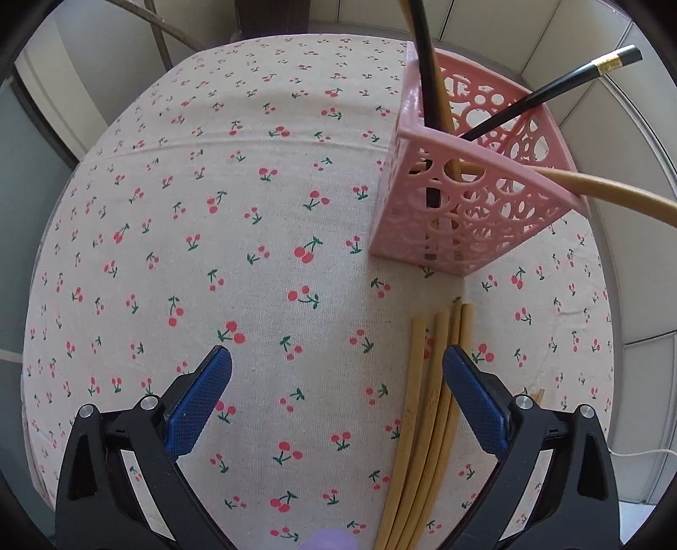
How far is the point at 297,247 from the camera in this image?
0.154 meters

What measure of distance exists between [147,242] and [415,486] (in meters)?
0.234

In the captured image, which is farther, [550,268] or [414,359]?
[550,268]

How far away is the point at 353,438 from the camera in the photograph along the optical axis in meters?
0.123

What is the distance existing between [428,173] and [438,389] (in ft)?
0.371

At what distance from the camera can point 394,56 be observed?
23.4cm

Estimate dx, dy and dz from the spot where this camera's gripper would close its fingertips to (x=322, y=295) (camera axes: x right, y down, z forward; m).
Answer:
(-0.008, -0.024, 0.016)

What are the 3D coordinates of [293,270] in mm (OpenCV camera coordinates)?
(-25, -3, 149)

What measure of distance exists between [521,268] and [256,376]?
0.635ft

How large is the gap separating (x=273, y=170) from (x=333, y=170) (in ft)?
0.139

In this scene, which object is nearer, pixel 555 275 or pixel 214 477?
pixel 214 477

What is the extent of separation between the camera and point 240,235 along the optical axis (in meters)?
0.154

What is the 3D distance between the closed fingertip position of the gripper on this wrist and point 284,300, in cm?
3.9

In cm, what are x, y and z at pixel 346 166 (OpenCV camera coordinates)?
(0.6, -7.8, 17.5)

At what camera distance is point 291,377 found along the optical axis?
131 millimetres

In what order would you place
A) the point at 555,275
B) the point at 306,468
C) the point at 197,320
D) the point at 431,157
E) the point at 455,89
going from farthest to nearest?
the point at 555,275
the point at 197,320
the point at 306,468
the point at 455,89
the point at 431,157

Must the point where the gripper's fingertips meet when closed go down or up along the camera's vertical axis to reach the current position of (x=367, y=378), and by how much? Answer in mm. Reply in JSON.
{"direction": "down", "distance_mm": 20}

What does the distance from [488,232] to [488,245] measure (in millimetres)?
11

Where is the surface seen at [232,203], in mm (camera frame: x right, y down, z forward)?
(-71, -49, 160)

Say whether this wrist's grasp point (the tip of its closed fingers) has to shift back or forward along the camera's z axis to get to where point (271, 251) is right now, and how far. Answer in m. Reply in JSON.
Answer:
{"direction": "forward", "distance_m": 0.021}

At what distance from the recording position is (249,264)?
0.487ft

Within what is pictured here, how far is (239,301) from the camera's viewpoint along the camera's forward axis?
0.141m

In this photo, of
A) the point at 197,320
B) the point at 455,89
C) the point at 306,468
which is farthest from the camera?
the point at 197,320

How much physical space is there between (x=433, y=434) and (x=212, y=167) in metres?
0.233

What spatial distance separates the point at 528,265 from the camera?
0.534ft

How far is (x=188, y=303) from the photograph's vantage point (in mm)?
138
